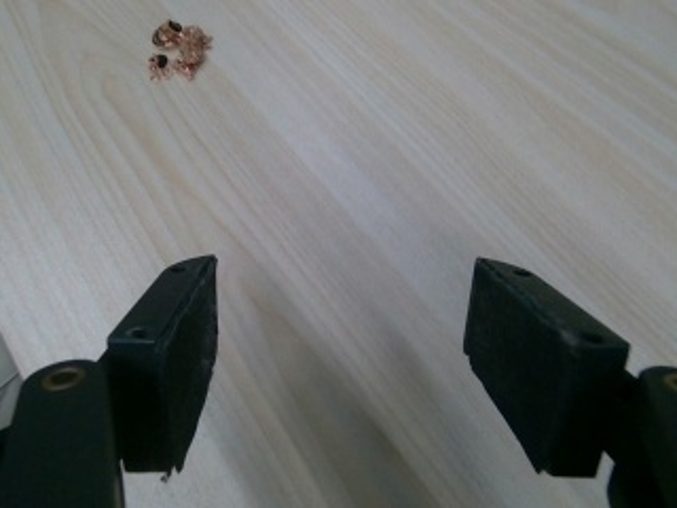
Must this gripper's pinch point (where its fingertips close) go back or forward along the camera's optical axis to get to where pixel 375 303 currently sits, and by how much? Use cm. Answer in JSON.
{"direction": "forward", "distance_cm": 2.6}

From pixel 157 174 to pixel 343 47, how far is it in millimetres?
82

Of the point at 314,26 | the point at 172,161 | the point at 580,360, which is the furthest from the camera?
the point at 314,26

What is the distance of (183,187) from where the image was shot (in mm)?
149

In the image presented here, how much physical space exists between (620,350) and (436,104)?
11.5cm

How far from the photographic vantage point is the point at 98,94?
0.160m

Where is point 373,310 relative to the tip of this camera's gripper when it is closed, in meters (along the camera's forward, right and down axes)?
(0.025, 0.011, 0.010)

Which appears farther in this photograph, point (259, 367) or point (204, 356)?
point (259, 367)

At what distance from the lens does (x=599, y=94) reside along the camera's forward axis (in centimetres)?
16.7

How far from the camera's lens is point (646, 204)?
0.154 meters

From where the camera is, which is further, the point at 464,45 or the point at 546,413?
the point at 464,45

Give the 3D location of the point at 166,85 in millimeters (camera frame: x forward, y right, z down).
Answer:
(162, -63, -61)

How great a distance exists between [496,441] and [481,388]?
14mm

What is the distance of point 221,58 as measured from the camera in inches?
6.59

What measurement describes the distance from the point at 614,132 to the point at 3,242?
20.6 cm

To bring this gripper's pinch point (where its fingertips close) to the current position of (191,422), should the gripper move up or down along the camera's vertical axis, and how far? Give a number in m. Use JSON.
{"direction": "down", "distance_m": 0.022}

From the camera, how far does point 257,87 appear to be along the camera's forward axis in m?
0.163

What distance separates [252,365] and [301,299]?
24 mm

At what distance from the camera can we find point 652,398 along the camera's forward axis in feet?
0.211

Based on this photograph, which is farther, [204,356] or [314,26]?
[314,26]

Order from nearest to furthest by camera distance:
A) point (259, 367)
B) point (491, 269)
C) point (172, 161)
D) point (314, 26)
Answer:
1. point (491, 269)
2. point (259, 367)
3. point (172, 161)
4. point (314, 26)

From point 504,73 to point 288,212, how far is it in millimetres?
93

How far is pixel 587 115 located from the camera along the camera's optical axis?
0.164 metres

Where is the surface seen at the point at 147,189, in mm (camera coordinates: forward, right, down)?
(148, -64, -22)

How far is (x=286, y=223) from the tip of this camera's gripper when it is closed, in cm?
4.0

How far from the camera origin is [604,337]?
0.233 ft

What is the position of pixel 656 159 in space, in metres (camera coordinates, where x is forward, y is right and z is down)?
(0.159, 0.103, -0.031)
